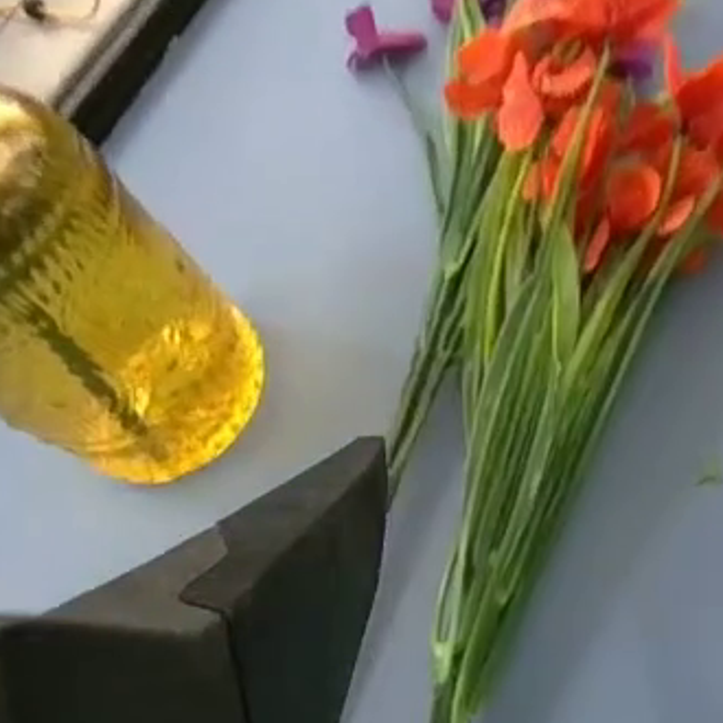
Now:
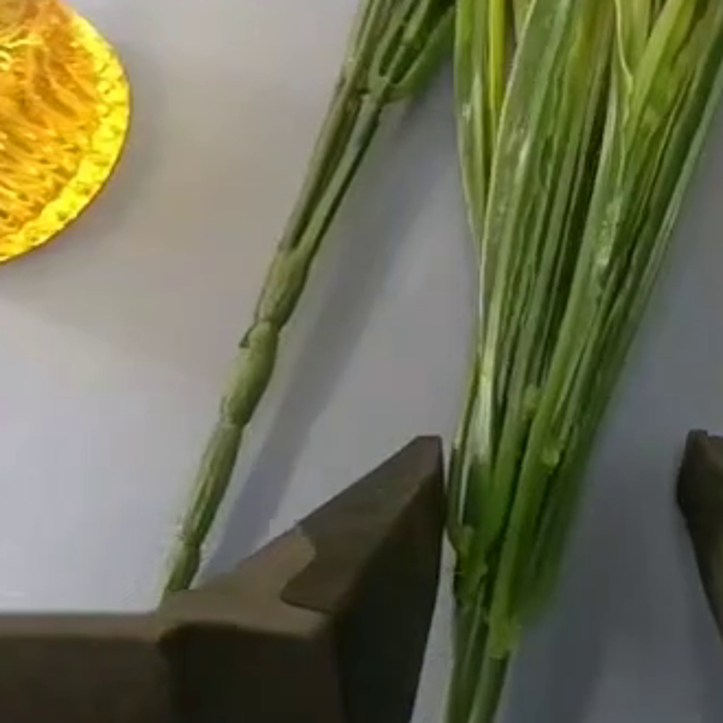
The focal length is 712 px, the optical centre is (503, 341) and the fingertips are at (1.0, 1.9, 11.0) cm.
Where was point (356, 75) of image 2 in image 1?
[429, 350]
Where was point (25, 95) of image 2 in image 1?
[204, 366]
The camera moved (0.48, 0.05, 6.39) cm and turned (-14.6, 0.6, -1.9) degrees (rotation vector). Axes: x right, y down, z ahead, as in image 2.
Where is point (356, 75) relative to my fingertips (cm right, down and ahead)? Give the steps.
Same point in image 1: (429, 350)
Lens distortion: small
With the camera's turn undone = (429, 350) rotated by (14.6, -0.6, 1.9) degrees = (422, 162)
Disparity in y = 162 - 75 = 87 px
Pixels from centre = 162 - 341 = -179 px
Depth = (focal length * move down - pixels from centre * move ahead) / disparity = (712 * 0.05 - (-179) * 6.39) / 87 = (35.6 - (-1143.81)) / 87 = 1179.41 / 87 = 13.6 cm
Right of the camera = (x - centre x) * depth / focal length = (356 - 503) * 13.6 / 712 = -2.8 cm
Down from the camera = (y - centre y) * depth / focal length = (75 - 341) * 13.6 / 712 = -5.1 cm
Offset = (right, down, depth) - fingertips = (-2.8, -5.1, 13.6) - (1.0, 1.9, 11.0) = (-3.8, -7.0, 2.6) cm
Between the fingers? no
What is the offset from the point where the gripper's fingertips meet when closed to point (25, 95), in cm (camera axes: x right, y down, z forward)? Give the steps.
Same point in image 1: (204, 366)
Lens distortion: small
With the camera's turn undone = (204, 366) rotated by (14.6, -0.6, 1.9) degrees = (190, 171)
Disparity in x = 190 - 25 = 165 px
Pixels from centre = 190 - 503 = -313 px
Depth = (focal length * move right - pixels from centre * move ahead) / disparity = (712 * 0.48 - (-313) * 6.39) / 165 = (341.76 - (-2000.07)) / 165 = 2341.83 / 165 = 14.2 cm
Right of the camera: about -9.7 cm
Down from the camera: about -5.0 cm
Offset = (right, down, depth) - fingertips = (-9.7, -5.0, 14.2) - (1.0, 1.9, 11.0) = (-10.7, -6.9, 3.2) cm
Between the fingers? no
